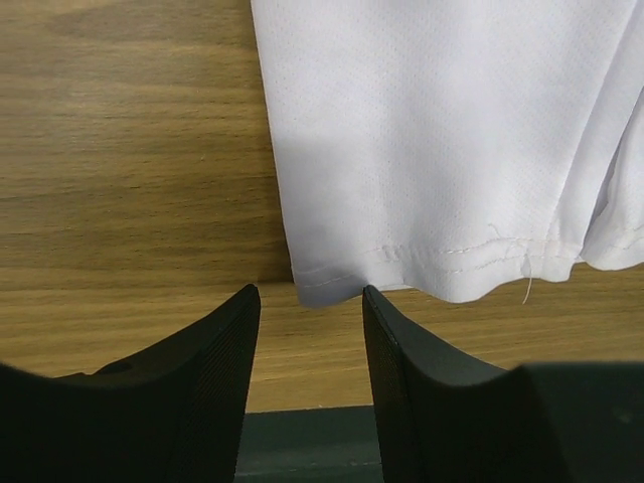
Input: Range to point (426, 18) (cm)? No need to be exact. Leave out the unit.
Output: 10
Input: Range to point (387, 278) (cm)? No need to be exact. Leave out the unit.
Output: 15
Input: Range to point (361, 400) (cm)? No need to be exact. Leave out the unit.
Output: 21
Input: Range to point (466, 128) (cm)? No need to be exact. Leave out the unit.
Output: 12
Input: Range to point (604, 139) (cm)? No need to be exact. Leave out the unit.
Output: 13
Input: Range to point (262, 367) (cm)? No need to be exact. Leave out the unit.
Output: 19
